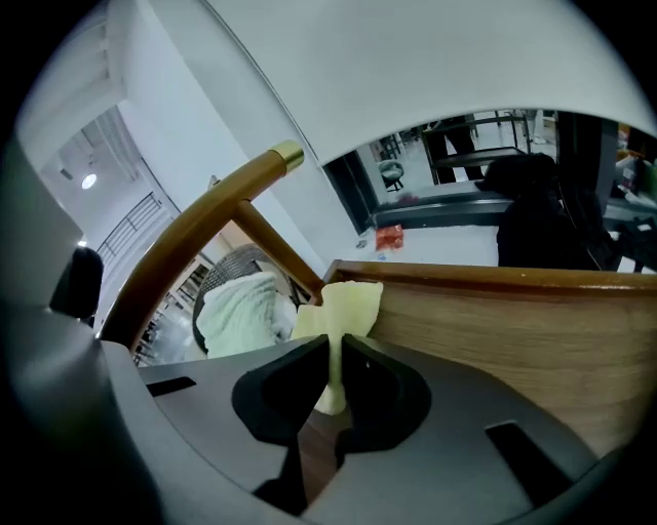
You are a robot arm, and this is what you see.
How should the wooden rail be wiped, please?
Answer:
Gently, with a soft cloth.
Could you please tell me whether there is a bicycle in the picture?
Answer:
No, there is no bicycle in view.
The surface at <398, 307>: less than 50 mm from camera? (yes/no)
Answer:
no
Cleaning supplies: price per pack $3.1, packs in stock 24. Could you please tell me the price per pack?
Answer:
$3.1
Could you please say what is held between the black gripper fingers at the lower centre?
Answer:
A pale yellow cloth.
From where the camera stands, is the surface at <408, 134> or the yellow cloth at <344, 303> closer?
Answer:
yellow cloth at <344, 303>
